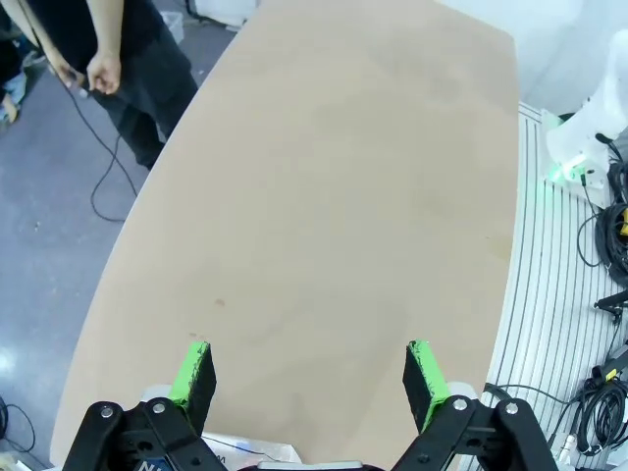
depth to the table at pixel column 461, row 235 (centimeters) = 52.7
